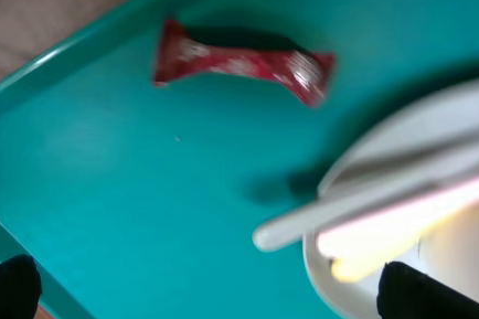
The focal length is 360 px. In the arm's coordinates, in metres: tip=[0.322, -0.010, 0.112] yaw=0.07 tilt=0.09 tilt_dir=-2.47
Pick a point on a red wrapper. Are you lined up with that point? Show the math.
Red wrapper: at (295, 68)
Where the gripper would land: (223, 108)
Error right in the picture ≈ 0.032 m
Error up in the picture ≈ 0.029 m
Picture right, in the arm's axes = (cos(yaw), sin(yaw)) = (cos(0.07), sin(0.07)) = (0.998, 0.070)
Picture up, in the arm's axes = (-sin(yaw), cos(yaw)) = (-0.070, 0.998)
Move = error right × picture right + error up × picture up = 0.032 × (0.998, 0.070) + 0.029 × (-0.070, 0.998) = (0.030, 0.031) m
New position = tip + move = (0.322, -0.010) + (0.030, 0.031) = (0.352, 0.021) m
Distance to move = √(0.030² + 0.031²) = 0.043 m
Lined up (within 0.02 m)? 0.043 ≥ 0.02, so no
